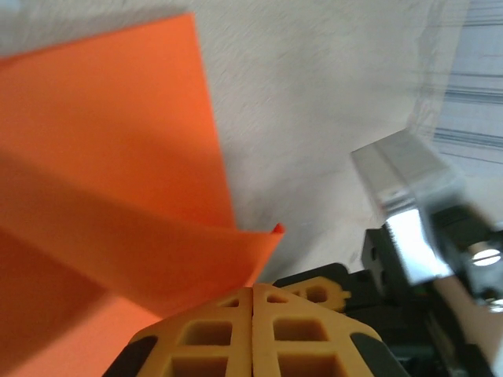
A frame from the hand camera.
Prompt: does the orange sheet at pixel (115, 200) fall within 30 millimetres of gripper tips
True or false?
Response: false

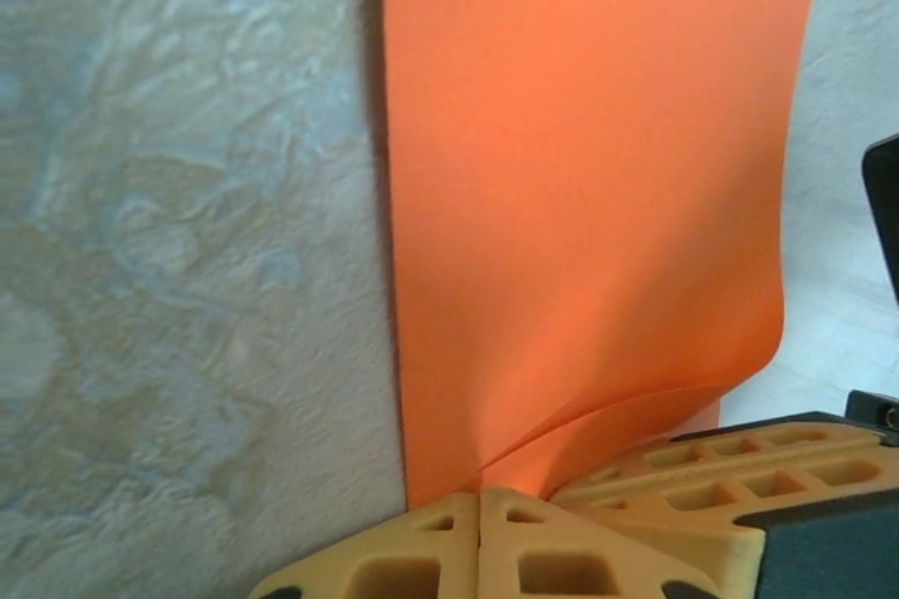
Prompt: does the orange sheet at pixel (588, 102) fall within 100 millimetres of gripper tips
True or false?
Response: true

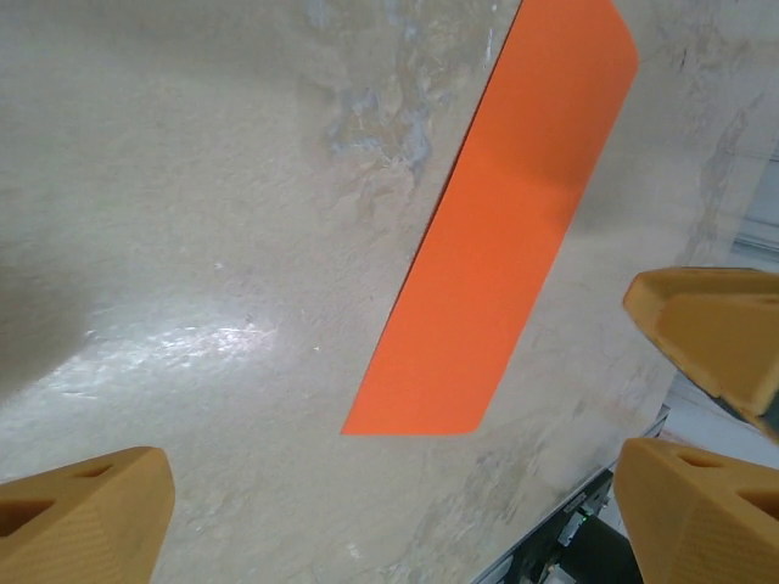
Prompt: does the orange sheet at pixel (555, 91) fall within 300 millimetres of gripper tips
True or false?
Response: true

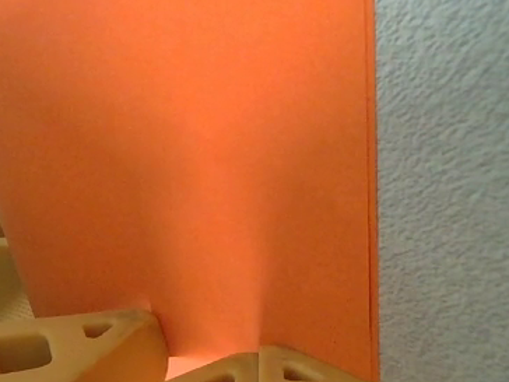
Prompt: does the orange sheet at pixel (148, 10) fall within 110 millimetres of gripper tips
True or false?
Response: true

